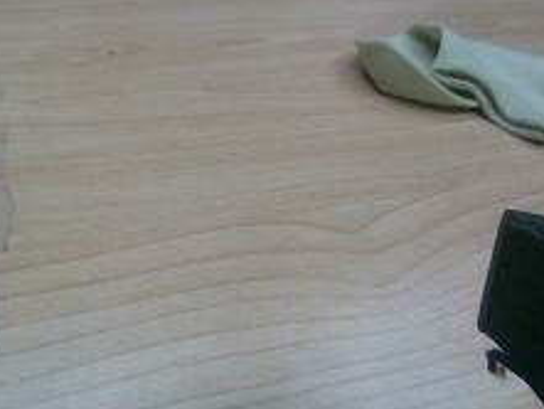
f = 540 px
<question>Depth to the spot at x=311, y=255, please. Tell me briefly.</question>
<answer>Around 18.8 cm.</answer>
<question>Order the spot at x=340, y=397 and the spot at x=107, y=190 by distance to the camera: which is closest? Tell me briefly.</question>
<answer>Should be the spot at x=340, y=397.</answer>
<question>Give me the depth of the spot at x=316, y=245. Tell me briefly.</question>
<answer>About 19.2 cm from the camera.</answer>
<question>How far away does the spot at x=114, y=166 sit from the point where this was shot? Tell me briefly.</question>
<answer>Close to 20.8 cm.</answer>
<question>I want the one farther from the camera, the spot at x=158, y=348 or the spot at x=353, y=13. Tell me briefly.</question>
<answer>It would be the spot at x=353, y=13.</answer>
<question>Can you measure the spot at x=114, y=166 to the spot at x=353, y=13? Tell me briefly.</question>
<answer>Around 23.8 cm.</answer>
